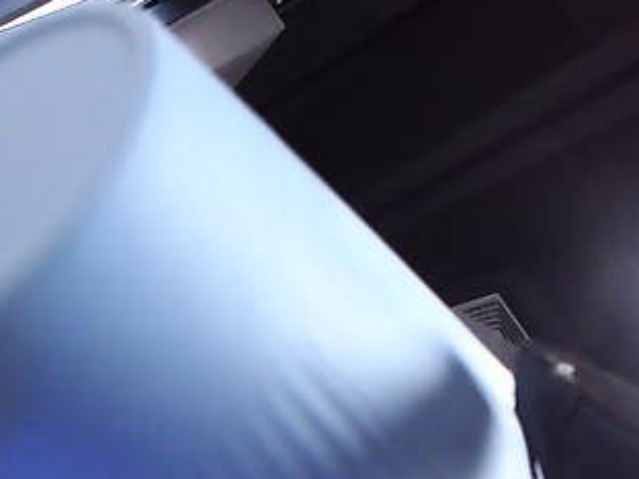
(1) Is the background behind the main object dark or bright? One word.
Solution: Dark
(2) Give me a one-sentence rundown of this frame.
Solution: A large, out-of-focus pale blue-white cylindrical object, possibly a cup, fills the left side at a tilt, with a dark background and a small grey ridged part behind it.
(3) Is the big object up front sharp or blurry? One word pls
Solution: Blurry
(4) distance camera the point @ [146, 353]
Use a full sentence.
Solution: The depth of the point @ [146, 353] is 102 mm.
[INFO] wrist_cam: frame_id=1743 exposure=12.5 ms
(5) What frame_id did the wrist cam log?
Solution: The logged frame_id is 1743.
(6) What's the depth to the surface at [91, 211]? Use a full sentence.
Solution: The estimated depth of the surface at [91, 211] from the camera is 99 mm.
